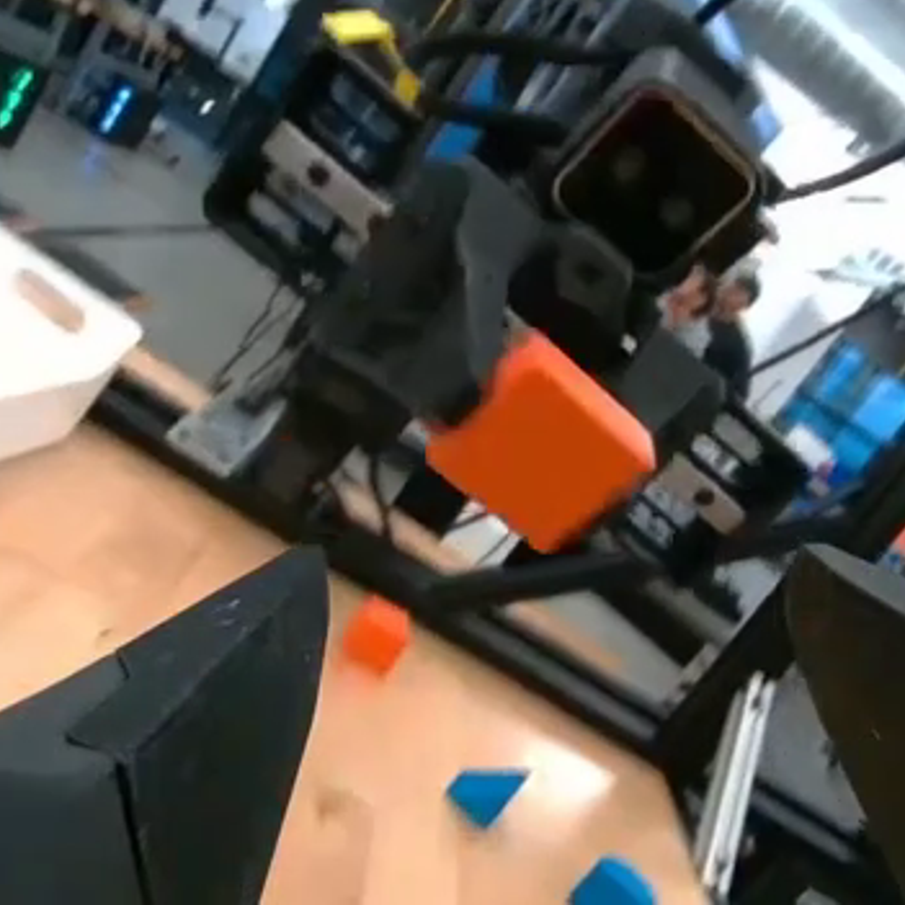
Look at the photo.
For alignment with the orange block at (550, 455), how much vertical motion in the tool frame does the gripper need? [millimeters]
up by 1

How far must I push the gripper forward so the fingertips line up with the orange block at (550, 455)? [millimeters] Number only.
50

